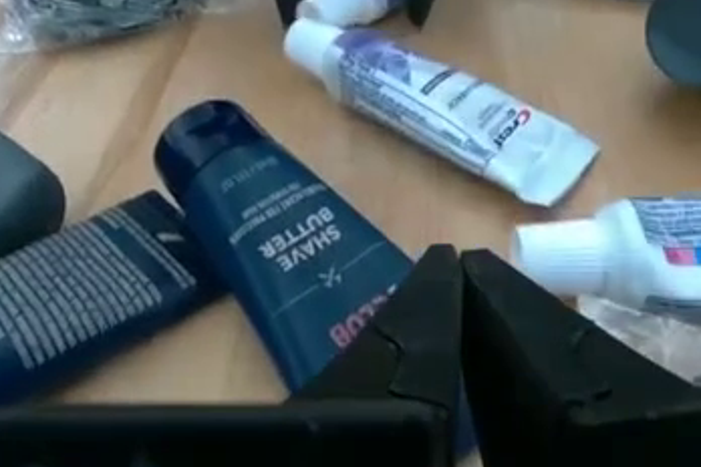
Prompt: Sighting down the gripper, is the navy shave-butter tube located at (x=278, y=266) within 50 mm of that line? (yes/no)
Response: Yes.

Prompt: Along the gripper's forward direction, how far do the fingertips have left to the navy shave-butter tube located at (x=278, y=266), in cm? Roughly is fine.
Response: 3

